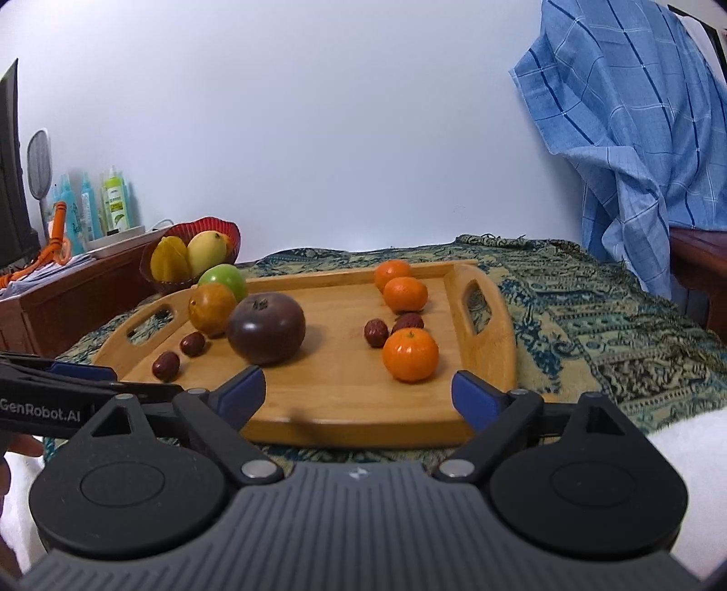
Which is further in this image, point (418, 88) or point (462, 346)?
point (418, 88)

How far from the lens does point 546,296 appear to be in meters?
0.323

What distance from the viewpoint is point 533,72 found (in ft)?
1.787

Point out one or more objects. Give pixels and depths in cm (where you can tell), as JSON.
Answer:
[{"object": "red bowl", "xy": [161, 287]}, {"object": "blue cloth", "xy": [636, 137]}, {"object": "dark purple round fruit", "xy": [266, 328], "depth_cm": 24.6}, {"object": "green apple", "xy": [225, 280]}, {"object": "wooden tray", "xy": [346, 400], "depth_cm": 20.8}]

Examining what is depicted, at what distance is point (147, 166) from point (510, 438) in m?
1.047

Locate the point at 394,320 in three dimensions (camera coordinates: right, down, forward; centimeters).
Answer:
(3.0, 2.7, 30.3)

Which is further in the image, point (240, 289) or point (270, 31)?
point (270, 31)

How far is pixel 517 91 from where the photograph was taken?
1.977ft

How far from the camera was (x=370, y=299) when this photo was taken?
354 mm

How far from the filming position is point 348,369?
24.1cm

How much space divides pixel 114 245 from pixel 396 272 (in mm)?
589

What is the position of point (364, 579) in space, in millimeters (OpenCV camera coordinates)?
(0, 38, 32)

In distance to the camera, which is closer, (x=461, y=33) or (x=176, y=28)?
(x=461, y=33)

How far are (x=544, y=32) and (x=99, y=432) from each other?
0.887 m

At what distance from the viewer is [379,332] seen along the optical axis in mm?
260

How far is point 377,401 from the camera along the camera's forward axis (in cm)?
20.4

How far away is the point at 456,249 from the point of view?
0.585m

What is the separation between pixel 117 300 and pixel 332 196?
526 millimetres
